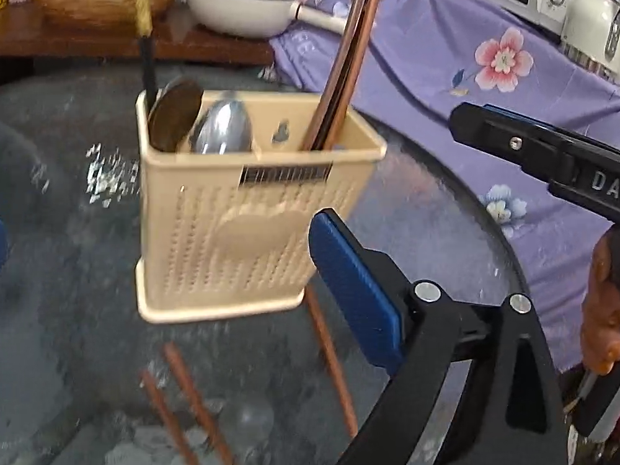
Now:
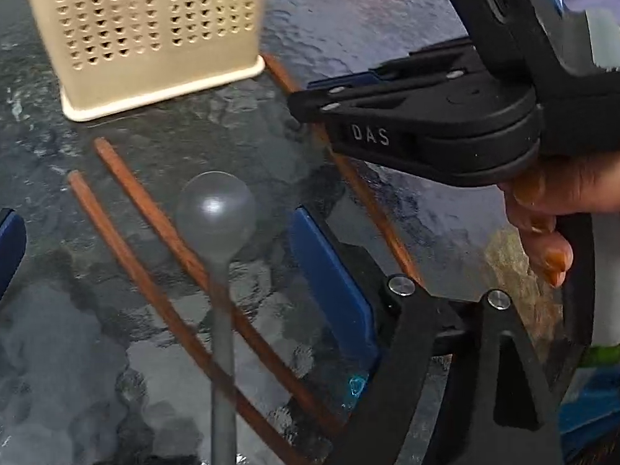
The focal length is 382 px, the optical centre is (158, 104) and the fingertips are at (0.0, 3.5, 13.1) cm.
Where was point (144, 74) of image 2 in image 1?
[213, 297]
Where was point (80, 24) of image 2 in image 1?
[181, 265]
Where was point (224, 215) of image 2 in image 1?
[253, 425]
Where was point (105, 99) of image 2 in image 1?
[178, 308]
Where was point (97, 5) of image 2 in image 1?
[199, 257]
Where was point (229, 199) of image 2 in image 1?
[259, 411]
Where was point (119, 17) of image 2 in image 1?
[211, 265]
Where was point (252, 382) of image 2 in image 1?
out of view
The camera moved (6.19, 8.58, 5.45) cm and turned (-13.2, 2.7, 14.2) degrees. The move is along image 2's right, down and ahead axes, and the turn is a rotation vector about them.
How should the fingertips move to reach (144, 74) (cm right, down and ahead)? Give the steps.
In image 1: (213, 297)
Lens distortion: too large to triangulate
Depth by eye ≈ 22.3 cm
Right of the camera = (x - centre x) · depth / focal length = (144 - 158) · 22.3 / 382 = -0.8 cm
Down from the camera = (y - centre y) · depth / focal length = (74 - 104) · 22.3 / 382 = -1.8 cm
Offset = (right, down, depth) - fingertips = (-0.8, -1.8, 22.3) - (0.0, 3.5, 13.1) = (-0.8, -5.3, 9.2) cm
Between the fingers? no
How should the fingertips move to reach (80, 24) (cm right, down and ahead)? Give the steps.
In image 1: (181, 265)
Lens distortion: too large to triangulate
Depth by eye ≈ 19.0 cm
Right of the camera ≈ -4.0 cm
Down from the camera ≈ -4.1 cm
Offset = (right, down, depth) - fingertips = (-4.0, -4.1, 19.0) - (0.0, 3.5, 13.1) = (-4.0, -7.6, 5.9) cm
Between the fingers? no
